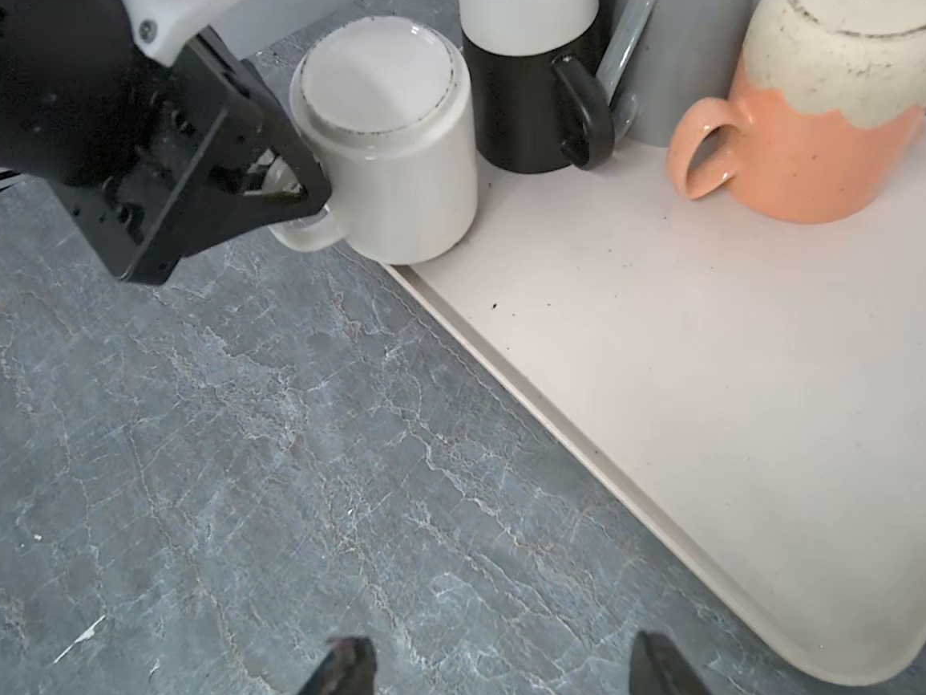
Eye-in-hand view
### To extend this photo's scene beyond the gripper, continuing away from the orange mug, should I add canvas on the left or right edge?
Left.

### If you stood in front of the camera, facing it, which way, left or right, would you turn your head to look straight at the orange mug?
Left.

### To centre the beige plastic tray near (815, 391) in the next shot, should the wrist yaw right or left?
Right.

